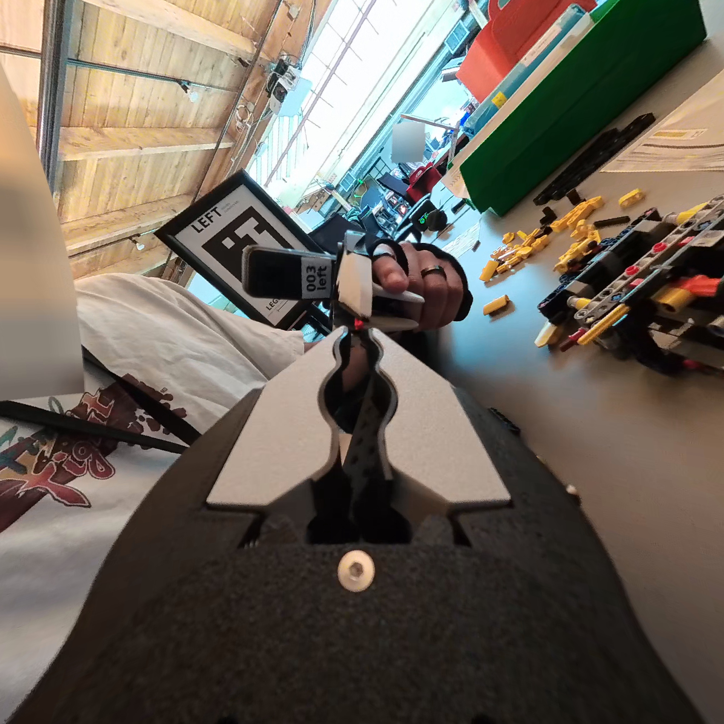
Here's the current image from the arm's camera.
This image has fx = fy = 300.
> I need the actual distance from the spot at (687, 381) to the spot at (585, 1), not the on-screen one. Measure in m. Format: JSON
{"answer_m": 1.49}
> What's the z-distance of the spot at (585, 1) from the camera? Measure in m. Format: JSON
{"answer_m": 0.94}
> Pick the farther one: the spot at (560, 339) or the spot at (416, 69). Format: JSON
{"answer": "spot at (416, 69)"}
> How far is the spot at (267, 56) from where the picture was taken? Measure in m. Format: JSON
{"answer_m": 3.89}
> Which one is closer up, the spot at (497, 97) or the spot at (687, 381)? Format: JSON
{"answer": "spot at (687, 381)"}
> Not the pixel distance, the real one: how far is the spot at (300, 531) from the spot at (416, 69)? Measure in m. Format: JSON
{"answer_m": 6.62}
